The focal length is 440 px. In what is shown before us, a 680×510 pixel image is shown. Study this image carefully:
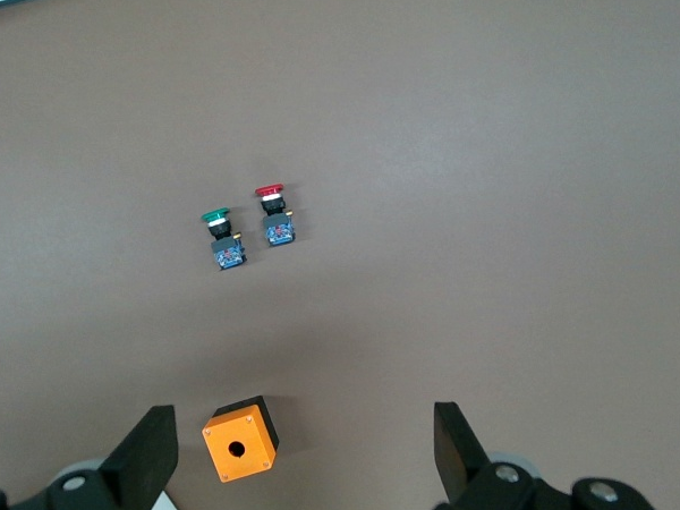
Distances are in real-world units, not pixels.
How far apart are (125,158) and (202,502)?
0.517 meters

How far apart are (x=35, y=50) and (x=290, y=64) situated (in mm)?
352

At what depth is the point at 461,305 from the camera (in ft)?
1.995

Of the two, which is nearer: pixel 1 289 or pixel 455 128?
pixel 455 128

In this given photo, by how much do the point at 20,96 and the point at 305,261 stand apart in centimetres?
45.5

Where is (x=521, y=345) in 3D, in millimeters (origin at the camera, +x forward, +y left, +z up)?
(611, -253, -125)

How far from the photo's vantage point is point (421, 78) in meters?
0.576

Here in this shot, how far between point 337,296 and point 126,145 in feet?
1.175

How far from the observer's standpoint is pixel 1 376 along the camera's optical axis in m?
0.639

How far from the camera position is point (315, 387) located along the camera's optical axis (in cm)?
62.7

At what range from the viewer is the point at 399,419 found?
2.062ft

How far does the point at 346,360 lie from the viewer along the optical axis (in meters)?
0.621

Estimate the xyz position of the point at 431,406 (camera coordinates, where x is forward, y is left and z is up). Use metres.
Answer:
(0.625, -0.130, -0.215)

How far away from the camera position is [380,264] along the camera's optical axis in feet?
1.987

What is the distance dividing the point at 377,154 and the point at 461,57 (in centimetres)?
16.6

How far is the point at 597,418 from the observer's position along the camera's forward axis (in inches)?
24.37

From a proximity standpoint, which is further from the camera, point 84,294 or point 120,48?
point 84,294

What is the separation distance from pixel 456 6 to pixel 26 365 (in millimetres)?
786

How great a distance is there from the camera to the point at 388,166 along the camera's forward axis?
1.938 feet

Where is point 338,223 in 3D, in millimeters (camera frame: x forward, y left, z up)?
(602, 2, 43)

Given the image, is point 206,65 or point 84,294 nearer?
point 206,65
